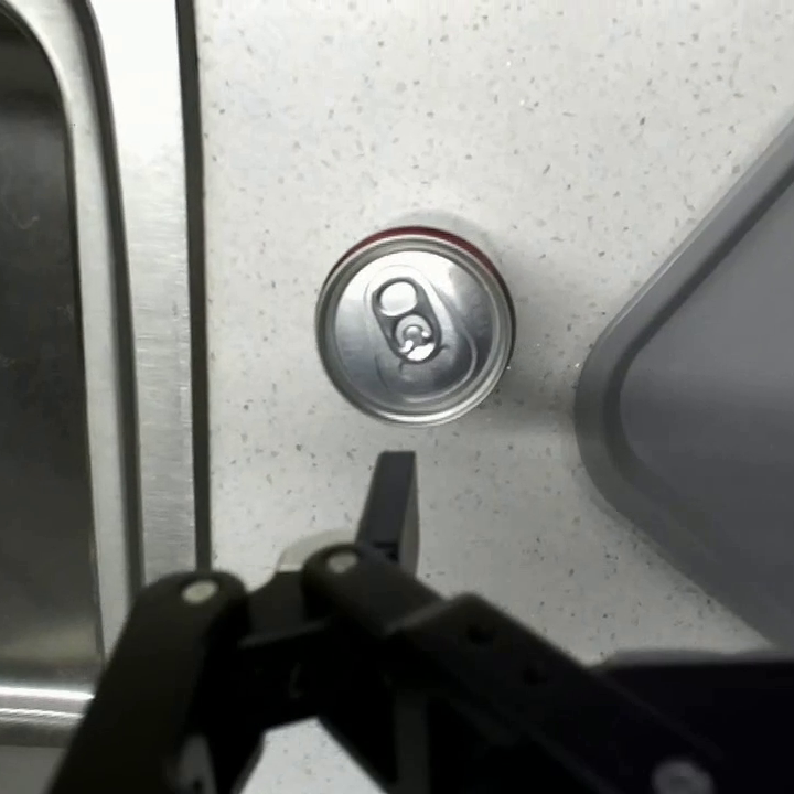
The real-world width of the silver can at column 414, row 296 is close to 5.3 cm.
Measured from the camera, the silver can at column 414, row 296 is 21.4 cm away.
